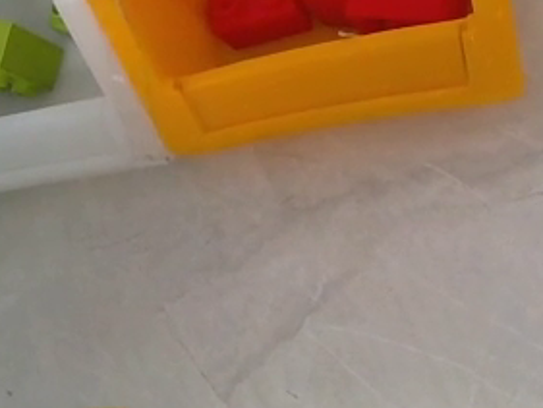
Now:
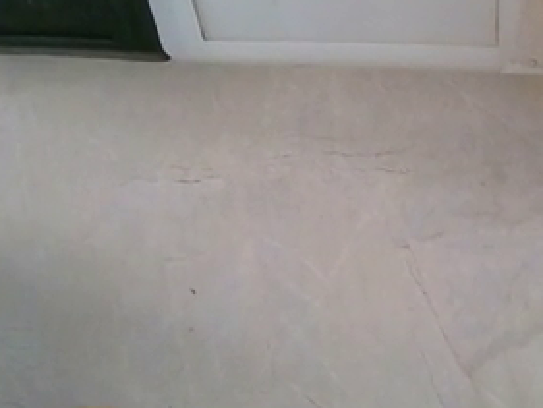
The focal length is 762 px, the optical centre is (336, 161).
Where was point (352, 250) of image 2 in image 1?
[122, 324]
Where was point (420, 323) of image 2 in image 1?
[182, 370]
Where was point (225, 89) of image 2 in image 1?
[4, 218]
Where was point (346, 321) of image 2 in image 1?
[128, 384]
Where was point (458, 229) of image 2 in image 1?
[196, 284]
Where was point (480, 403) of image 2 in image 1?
out of view
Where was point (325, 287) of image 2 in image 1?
[107, 360]
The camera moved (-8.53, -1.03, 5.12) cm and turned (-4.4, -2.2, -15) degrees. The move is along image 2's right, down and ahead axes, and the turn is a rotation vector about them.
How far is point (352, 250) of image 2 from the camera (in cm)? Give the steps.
Match in image 1: (122, 324)
Lens distortion: small
Without the rotation = (122, 324) rotated by (4.4, 2.2, 15) degrees = (129, 207)
Shift in x = 129 - 352 = -223 px
Pixels from centre = 129 - 336 = -207 px
Depth = (focal length · move right - pixels from centre · move ahead) / shift = (762 · (-8.53) - (-207) · 5.12) / (-223) = (-6499.86 - (-1059.84)) / (-223) = -5440.02 / (-223) = 24.4 cm
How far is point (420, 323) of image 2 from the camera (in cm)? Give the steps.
Match in image 1: (182, 370)
Lens distortion: small
Without the rotation = (182, 370) rotated by (4.4, 2.2, 15) degrees = (174, 266)
Shift in x = 174 - 420 = -246 px
Pixels from centre = 174 - 336 = -162 px
Depth = (focal length · move right - pixels from centre · move ahead) / shift = (762 · (-8.53) - (-162) · 5.12) / (-246) = (-6499.86 - (-829.44)) / (-246) = -5670.42 / (-246) = 23.1 cm
